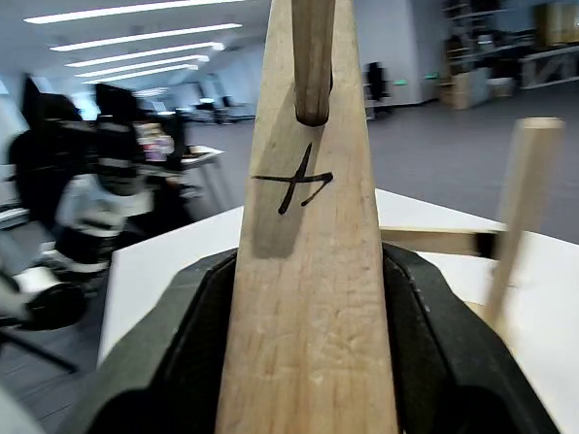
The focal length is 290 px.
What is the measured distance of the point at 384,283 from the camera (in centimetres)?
7.7

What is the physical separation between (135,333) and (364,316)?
0.050 m

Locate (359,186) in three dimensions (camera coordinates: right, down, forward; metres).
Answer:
(0.021, -0.009, 0.087)

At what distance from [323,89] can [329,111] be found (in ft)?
0.034

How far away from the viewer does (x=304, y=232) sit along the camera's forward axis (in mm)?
82

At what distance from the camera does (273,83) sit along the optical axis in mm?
108

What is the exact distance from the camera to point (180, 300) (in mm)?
67

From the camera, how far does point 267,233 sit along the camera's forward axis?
0.083 m

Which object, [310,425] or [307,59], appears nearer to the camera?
[310,425]

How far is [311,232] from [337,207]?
0.011 m

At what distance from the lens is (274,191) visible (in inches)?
3.48

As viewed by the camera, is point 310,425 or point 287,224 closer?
point 310,425

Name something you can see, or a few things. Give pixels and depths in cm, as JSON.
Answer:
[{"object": "pen cross", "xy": [291, 184], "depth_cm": 8.9}]

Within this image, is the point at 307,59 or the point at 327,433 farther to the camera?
the point at 307,59

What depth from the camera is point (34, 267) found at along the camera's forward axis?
44.4 cm

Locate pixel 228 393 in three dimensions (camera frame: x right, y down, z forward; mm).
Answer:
(-14, 40, 65)

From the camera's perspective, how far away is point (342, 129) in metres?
0.096

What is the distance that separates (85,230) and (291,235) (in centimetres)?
40.4
